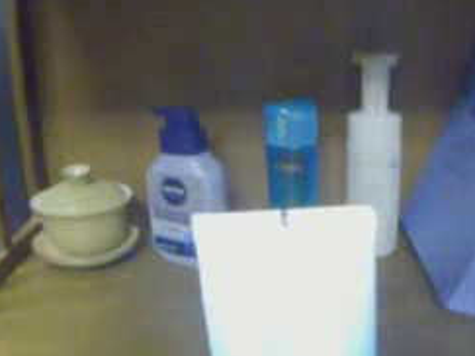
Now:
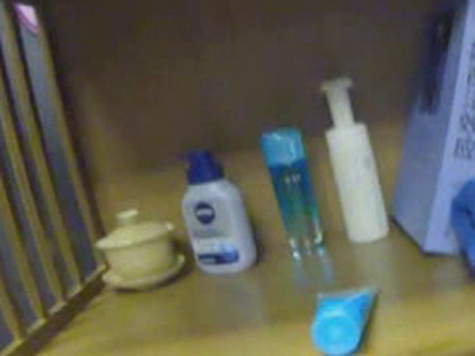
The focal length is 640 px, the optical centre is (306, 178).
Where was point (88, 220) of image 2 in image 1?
[28, 161]
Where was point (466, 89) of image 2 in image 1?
out of view
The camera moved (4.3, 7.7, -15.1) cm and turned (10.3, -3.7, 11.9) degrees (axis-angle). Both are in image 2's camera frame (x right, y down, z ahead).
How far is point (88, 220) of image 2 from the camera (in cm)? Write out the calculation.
In image 1: (28, 161)
Lens distortion: too large to triangulate
Depth ≈ 68.5 cm
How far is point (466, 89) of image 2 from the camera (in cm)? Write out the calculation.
In image 1: out of view, so can't triangulate
Depth ≈ 51.5 cm
